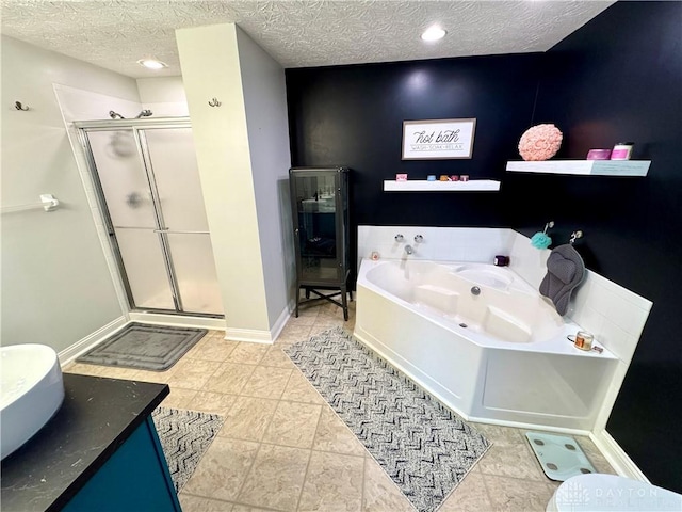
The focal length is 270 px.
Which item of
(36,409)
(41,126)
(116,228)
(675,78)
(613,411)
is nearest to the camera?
(36,409)

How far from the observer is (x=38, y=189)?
1989 mm

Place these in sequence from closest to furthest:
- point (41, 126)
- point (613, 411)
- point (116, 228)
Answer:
1. point (613, 411)
2. point (41, 126)
3. point (116, 228)

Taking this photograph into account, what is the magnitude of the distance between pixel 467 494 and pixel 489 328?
1.33m

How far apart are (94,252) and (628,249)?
12.6 feet

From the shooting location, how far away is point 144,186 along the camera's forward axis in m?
2.38

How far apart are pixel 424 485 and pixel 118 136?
3277 mm

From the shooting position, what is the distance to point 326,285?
2744 millimetres

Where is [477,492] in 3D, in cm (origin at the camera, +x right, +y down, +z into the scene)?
(67, 115, 131)

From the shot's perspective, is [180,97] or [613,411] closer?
[613,411]

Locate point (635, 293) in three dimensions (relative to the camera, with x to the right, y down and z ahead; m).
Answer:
(1.49, 0.19, 1.36)

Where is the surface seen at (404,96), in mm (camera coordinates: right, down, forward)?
(592, -1488, 2508)

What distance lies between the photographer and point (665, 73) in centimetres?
126

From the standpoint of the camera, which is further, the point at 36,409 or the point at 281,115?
the point at 281,115

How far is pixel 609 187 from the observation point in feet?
5.05

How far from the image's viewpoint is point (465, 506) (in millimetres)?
1252

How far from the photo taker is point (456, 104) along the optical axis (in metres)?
2.46

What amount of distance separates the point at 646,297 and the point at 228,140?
2.58m

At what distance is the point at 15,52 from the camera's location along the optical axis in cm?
182

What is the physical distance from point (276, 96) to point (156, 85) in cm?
136

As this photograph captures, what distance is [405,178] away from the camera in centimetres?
264

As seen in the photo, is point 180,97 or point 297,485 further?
point 180,97

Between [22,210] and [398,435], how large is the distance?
2.93 m
